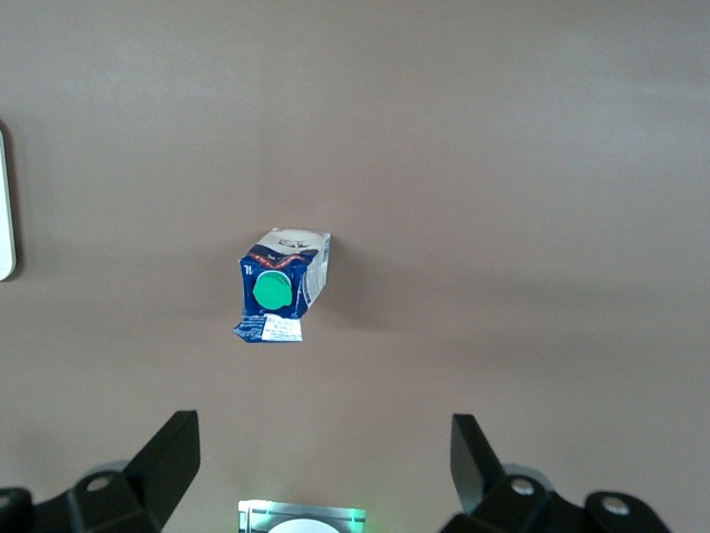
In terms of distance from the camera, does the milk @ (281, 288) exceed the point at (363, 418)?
no
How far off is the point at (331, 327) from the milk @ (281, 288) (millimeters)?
Close to 232 mm.
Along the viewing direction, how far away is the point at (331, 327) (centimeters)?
Close to 59.0 cm.
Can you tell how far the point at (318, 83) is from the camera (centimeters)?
51.7 cm or so.
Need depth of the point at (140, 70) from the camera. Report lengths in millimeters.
516 mm or so.
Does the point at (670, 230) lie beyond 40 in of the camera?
no
